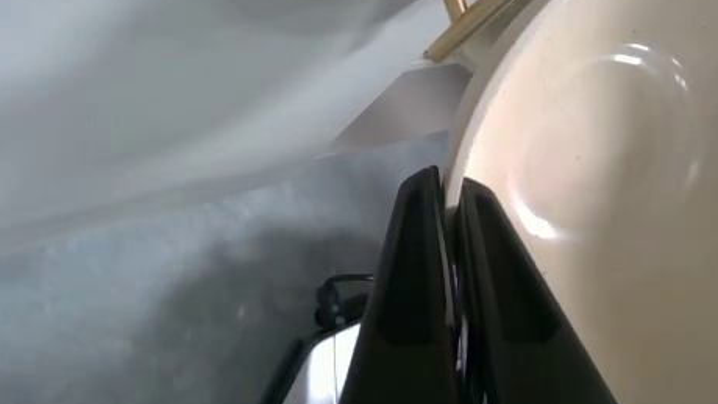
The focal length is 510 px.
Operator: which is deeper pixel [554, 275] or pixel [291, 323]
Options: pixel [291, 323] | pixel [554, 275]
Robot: pixel [291, 323]
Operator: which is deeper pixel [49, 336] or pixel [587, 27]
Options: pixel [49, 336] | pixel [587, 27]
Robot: pixel [49, 336]
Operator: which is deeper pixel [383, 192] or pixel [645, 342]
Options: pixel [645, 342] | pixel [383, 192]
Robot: pixel [383, 192]
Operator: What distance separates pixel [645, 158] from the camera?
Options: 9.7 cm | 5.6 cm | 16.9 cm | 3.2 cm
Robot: 16.9 cm
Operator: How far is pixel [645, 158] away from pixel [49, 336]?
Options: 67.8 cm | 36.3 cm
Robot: 67.8 cm
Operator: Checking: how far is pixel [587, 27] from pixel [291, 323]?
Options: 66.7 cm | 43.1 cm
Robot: 66.7 cm
